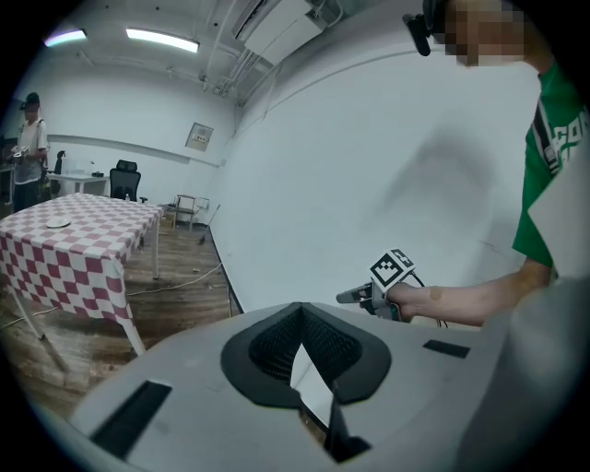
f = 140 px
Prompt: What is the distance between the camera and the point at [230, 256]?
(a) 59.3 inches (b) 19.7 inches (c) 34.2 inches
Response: (a)

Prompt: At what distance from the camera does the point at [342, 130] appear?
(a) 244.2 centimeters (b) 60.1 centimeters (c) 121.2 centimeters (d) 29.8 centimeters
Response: (b)

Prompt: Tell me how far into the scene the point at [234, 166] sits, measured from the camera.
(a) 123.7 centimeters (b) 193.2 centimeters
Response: (b)

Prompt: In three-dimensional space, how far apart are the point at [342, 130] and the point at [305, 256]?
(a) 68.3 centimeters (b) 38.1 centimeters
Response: (a)

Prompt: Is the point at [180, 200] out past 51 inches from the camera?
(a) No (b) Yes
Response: (b)

